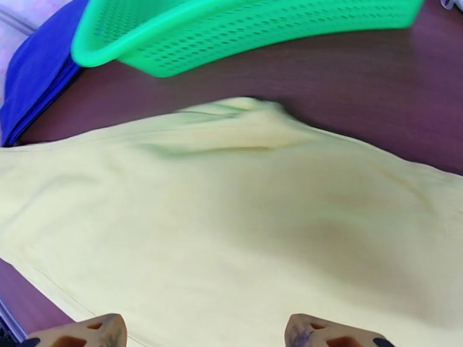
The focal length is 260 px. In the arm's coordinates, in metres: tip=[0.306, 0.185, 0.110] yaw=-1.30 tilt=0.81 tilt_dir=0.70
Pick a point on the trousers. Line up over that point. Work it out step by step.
Trousers: pixel (230, 228)
Spot straight below the gripper: (268, 290)
Gap right in the picture ≈ -0.028 m
Gap up in the picture ≈ 0.046 m
Picture right, in the arm's axes = (cos(yaw), sin(yaw)) = (cos(-1.30), sin(-1.30)) = (0.267, -0.964)
Picture up, in the arm's axes = (-sin(yaw), cos(yaw)) = (0.964, 0.267)
Move = gap right × picture right + gap up × picture up = -0.028 × (0.267, -0.964) + 0.046 × (0.964, 0.267) = (0.037, 0.039) m
New position = tip + move = (0.306, 0.185) + (0.037, 0.039) = (0.343, 0.224) m
Distance to move = √(0.037² + 0.039²) = 0.054 m
Lined up already (within 0.02 m)? 0.054 ≥ 0.02, so no
